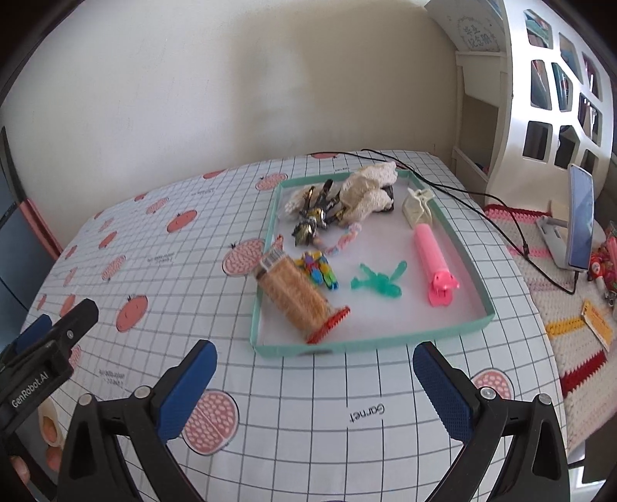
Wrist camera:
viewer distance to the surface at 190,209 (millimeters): 444
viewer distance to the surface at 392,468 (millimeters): 133
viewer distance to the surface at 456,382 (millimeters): 69
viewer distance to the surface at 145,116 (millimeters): 464
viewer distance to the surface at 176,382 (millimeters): 70
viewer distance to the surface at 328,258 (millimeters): 288
